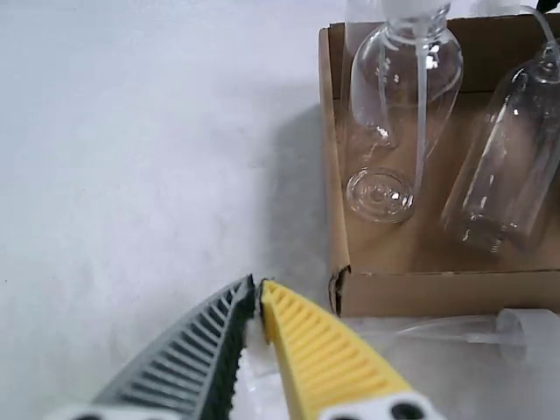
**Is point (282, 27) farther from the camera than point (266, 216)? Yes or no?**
yes

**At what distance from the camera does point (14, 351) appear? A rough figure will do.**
The estimated depth of point (14, 351) from the camera is 223 mm.

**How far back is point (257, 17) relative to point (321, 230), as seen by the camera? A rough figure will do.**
Measured from the camera, point (257, 17) sits behind point (321, 230) by 97 mm.

